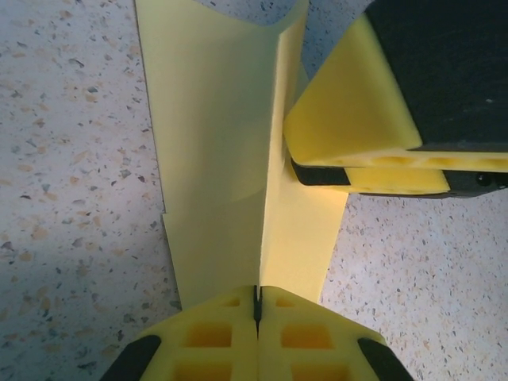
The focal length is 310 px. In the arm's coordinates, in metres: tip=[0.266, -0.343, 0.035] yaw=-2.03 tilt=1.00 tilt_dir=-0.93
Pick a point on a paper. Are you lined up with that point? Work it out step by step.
Paper: at (221, 71)
Going straight down, the gripper lands at: (219, 304)
Offset right in the image ~ -0.006 m
Offset up in the image ~ 0.101 m
Image right, in the arm's axes = (cos(yaw), sin(yaw)) = (cos(-2.03), sin(-2.03)) = (-0.443, -0.896)
Image up, in the arm's axes = (-sin(yaw), cos(yaw)) = (0.896, -0.443)
Move = offset right * image right + offset up * image up = -0.006 * (-0.443, -0.896) + 0.101 * (0.896, -0.443) = (0.093, -0.039) m
Goal = tip + move = (0.266, -0.343) + (0.093, -0.039) = (0.359, -0.382) m
Distance to move = sqrt(0.093**2 + (-0.039)**2) = 0.101 m
Lined up (within 0.02 m)? 0.101 >= 0.02, so no
